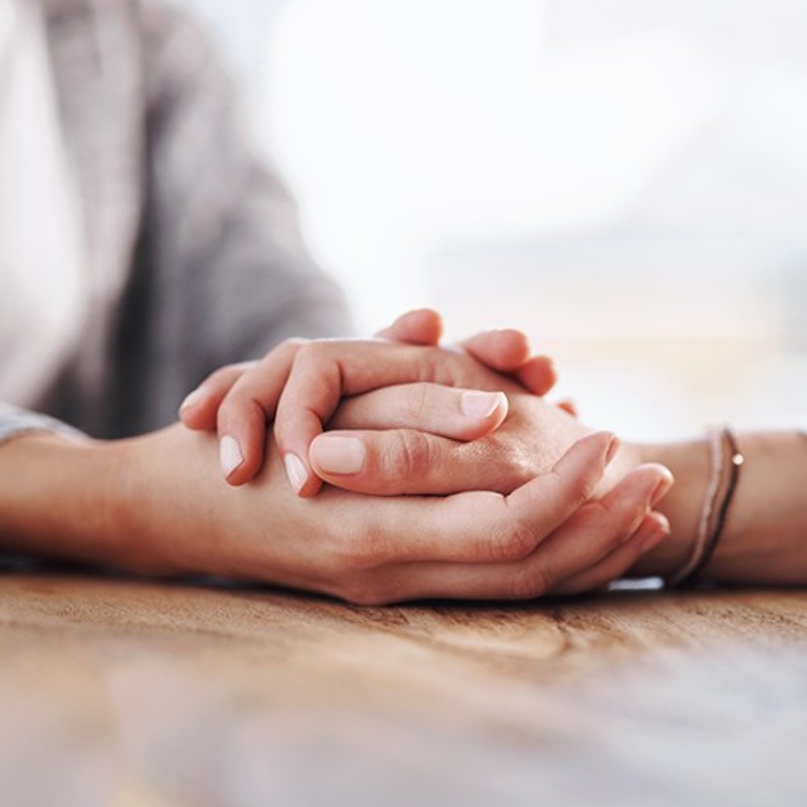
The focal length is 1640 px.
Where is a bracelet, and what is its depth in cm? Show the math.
Pixel: (712, 507)
Edges: (689, 583), (733, 434)
Size in pixels = √((733 - 689)² + (583 - 434)²) = 155 px
Physical size ≈ 5.2 cm
Depth = focal length × physical size / size in pixels = 1640 × 5.2 / 155 = 55.0 cm
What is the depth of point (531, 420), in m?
0.54
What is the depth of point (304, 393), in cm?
51.7
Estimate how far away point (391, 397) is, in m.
0.52
